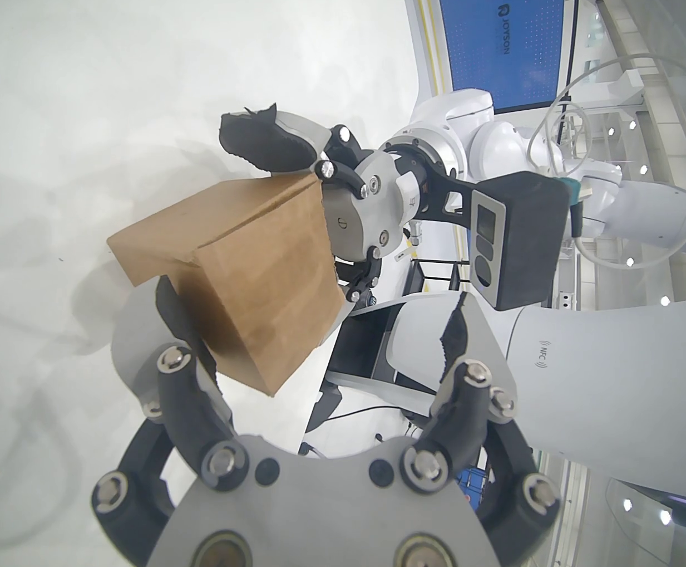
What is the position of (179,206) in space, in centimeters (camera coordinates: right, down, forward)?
(-9.0, -4.2, 13.9)

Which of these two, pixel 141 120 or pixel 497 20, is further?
pixel 497 20

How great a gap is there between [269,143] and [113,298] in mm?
110

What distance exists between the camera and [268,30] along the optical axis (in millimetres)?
193

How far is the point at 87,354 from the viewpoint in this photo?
11.7cm

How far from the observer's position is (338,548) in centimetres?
4.5

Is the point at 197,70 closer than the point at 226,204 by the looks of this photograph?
No

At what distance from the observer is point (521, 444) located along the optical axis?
0.246 ft

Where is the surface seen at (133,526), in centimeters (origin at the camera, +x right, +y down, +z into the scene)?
(-4.6, 5.4, 5.1)

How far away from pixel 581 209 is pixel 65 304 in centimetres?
25.2

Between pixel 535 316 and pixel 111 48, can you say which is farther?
pixel 535 316

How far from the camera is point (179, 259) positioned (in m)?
0.089

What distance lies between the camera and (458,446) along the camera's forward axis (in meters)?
0.065

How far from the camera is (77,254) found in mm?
110

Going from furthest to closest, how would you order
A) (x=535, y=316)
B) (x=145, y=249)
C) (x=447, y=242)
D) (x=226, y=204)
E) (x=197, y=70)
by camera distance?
(x=447, y=242) → (x=535, y=316) → (x=197, y=70) → (x=226, y=204) → (x=145, y=249)

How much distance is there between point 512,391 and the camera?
0.277ft

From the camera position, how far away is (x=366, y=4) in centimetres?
32.0

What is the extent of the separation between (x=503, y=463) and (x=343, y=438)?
6.358 feet

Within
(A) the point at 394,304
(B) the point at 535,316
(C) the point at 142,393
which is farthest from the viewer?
(A) the point at 394,304

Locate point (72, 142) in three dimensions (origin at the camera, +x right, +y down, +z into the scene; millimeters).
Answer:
(-120, -63, 103)

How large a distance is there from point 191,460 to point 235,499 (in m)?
0.014

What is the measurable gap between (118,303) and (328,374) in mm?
736

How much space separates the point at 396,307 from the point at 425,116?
0.446 meters
